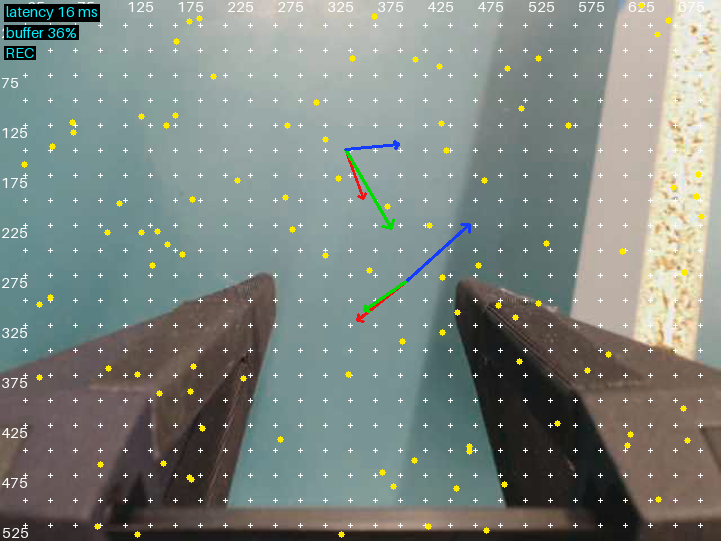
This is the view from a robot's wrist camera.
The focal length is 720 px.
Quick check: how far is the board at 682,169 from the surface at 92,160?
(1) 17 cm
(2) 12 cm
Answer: 1
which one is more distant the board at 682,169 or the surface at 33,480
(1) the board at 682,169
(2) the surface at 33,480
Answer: 1
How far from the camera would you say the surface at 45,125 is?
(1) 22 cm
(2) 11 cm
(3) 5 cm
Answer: 1
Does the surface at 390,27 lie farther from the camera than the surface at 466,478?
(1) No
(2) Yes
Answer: 2
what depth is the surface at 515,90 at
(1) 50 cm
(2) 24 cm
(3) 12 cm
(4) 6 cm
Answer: 2
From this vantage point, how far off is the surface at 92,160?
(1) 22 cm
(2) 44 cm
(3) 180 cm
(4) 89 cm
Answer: 1
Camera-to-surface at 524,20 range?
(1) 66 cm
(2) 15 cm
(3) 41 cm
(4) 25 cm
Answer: 4
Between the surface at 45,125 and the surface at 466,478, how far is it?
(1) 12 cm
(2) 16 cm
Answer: 2
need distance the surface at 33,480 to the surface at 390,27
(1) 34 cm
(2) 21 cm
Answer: 2
